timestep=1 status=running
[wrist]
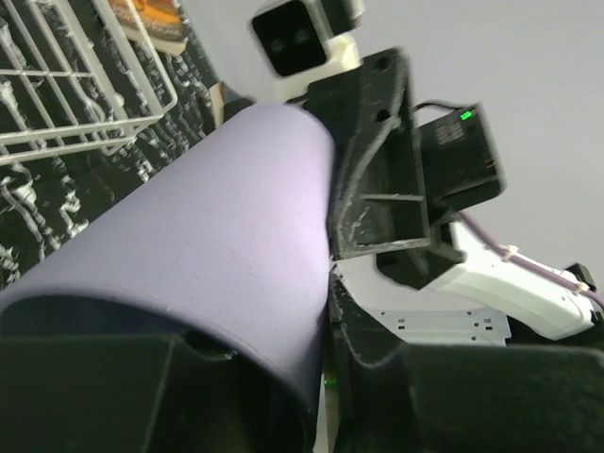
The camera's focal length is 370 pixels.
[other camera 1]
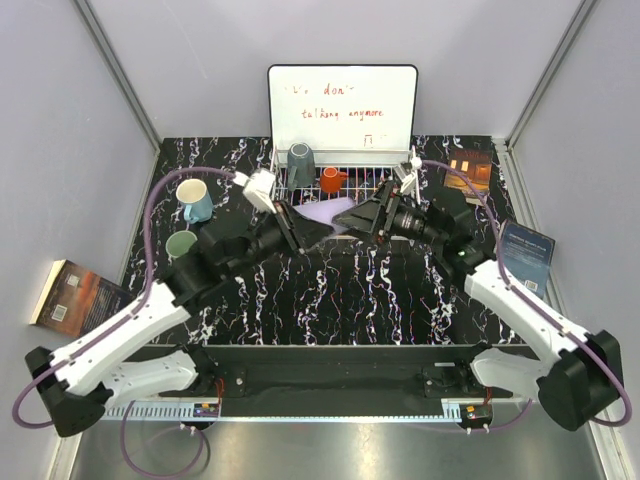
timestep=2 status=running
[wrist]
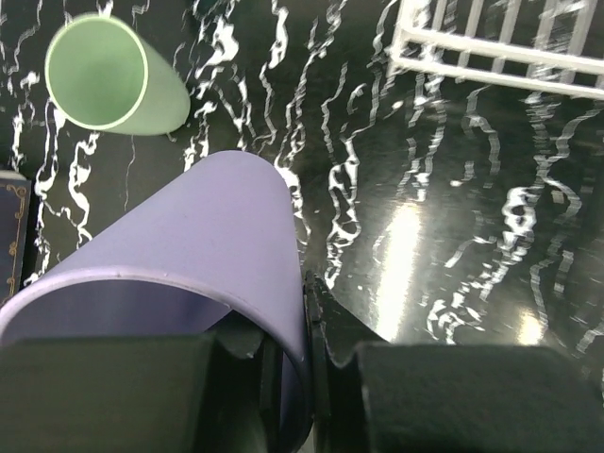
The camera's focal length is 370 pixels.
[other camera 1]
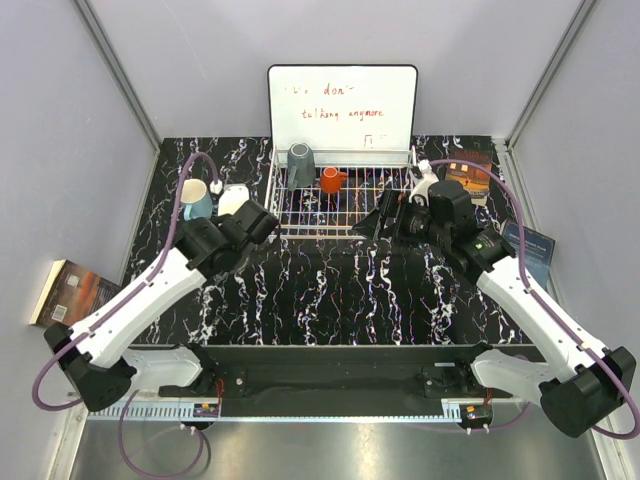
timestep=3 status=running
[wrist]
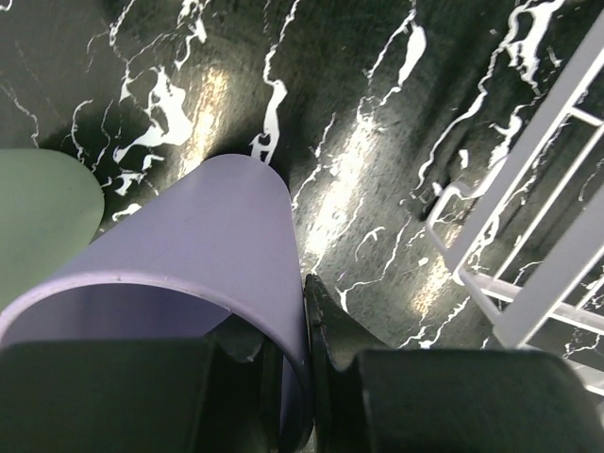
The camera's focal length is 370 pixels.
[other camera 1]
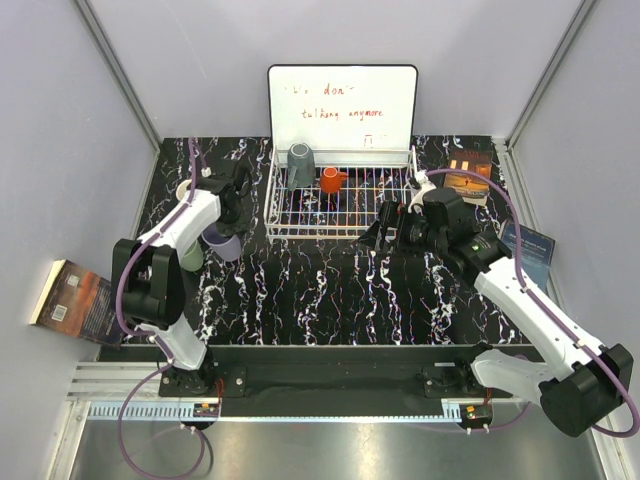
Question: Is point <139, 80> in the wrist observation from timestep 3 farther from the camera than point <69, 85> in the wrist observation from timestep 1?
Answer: No.

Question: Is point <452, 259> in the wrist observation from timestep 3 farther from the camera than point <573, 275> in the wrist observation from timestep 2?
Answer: No.

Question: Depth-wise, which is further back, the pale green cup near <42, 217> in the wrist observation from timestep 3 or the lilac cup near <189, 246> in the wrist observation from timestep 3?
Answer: pale green cup

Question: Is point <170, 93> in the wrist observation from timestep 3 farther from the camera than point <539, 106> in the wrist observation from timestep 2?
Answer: No.

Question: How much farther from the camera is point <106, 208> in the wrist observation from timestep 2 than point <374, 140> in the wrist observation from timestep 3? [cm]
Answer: 18.1

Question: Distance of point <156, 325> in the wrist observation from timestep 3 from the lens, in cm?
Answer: 14.5

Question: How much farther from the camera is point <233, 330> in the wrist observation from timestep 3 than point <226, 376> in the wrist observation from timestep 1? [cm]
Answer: 3.7

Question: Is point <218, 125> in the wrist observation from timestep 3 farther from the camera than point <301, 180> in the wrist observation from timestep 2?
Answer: No.

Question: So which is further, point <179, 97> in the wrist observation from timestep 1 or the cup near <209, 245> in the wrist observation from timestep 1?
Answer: point <179, 97> in the wrist observation from timestep 1

